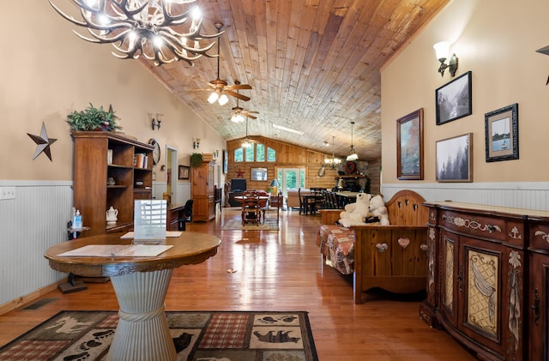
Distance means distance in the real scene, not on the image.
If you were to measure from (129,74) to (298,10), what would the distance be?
2895 mm

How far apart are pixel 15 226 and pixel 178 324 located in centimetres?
173

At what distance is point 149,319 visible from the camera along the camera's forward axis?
5.35 ft

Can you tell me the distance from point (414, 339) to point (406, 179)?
1.90m

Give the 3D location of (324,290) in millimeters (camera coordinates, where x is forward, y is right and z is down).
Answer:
(3008, 526, 1152)

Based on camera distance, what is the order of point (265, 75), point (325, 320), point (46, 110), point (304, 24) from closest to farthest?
point (325, 320)
point (46, 110)
point (304, 24)
point (265, 75)

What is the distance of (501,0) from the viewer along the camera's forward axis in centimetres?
201

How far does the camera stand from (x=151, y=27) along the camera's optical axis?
213 centimetres

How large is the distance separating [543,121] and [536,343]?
1.22 meters

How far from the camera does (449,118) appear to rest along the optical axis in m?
2.60

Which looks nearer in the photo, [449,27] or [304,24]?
[449,27]

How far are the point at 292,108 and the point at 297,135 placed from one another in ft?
12.9

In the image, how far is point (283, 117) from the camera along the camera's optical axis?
344 inches

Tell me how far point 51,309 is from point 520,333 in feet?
11.1

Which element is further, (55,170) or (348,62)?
(348,62)

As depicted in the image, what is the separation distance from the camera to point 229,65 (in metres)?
5.36

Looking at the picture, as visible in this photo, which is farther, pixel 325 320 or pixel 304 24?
pixel 304 24

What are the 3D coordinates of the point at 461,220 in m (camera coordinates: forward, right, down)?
(1.88, 1.22, 0.26)

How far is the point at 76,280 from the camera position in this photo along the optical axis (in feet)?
10.1

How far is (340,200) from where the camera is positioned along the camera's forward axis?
7766 mm

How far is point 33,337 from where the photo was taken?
2047 mm

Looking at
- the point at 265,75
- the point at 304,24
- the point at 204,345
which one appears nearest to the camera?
the point at 204,345

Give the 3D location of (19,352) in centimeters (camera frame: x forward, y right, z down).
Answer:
(186, -165, 112)
